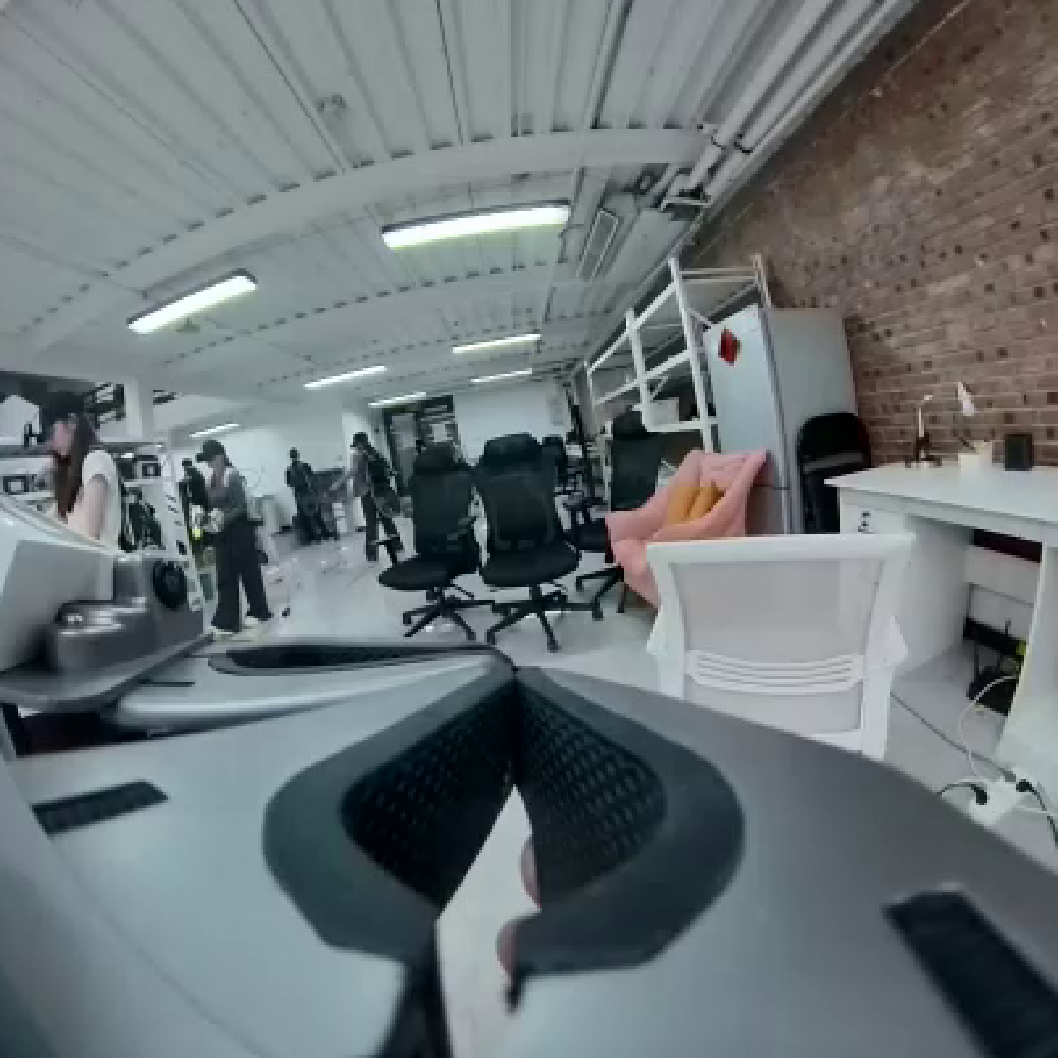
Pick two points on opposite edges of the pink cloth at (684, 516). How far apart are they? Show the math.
Actual size ~ 88.5 cm
Edge pixels: (622, 566), (765, 453)
Size in pixels = sqrt((765 - 622)**2 + (566 - 453)**2) = 182 px
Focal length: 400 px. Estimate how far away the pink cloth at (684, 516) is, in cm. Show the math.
Depth = focal length * actual size / size in pixels = 400 * 88.5 / 182 = 194.5 cm
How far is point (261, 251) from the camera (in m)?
2.526
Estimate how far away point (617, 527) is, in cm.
214.2
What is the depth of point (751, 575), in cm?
62.6
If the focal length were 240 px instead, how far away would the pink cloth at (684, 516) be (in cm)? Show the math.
Depth = focal length * actual size / size in pixels = 240 * 88.5 / 182 = 116.7 cm
